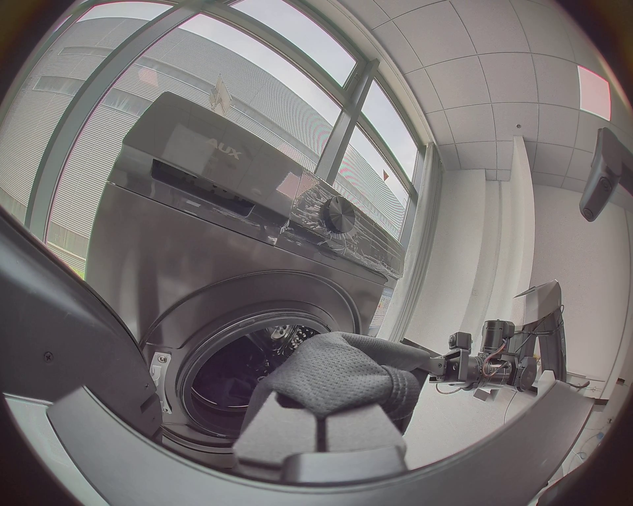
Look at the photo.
### Compute the depth of the point at (279, 289) in camera coordinates. Report lengths in mm.
About 243 millimeters.

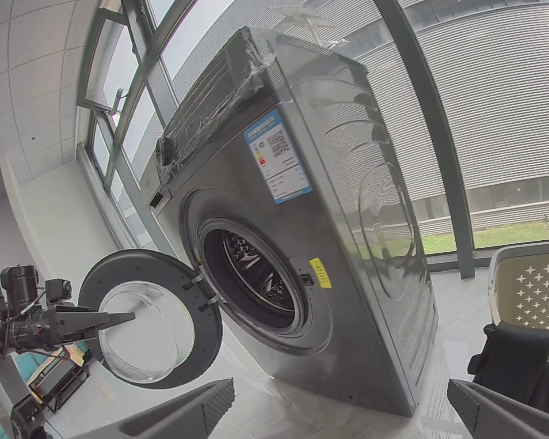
### Compute the depth of the point at (425, 111) in camera coordinates. Report lengths in mm.
About 639 millimeters.

